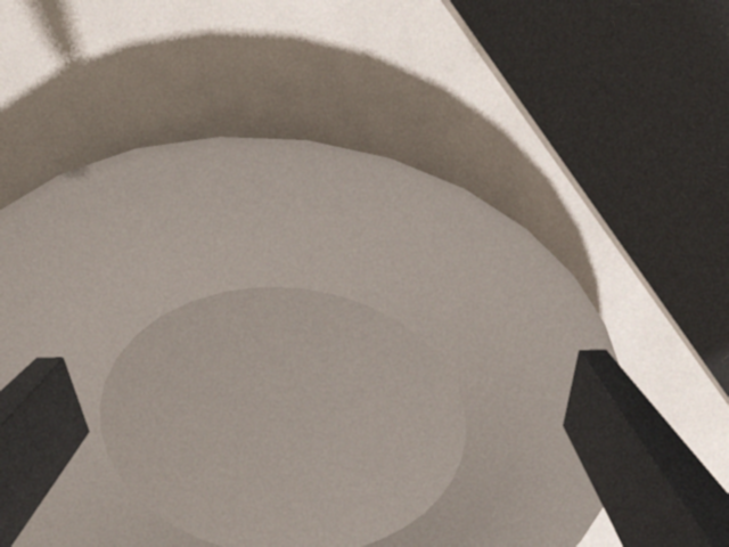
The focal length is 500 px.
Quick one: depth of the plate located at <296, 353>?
0.174m
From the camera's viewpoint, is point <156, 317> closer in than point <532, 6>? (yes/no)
Yes
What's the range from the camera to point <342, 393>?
0.182m
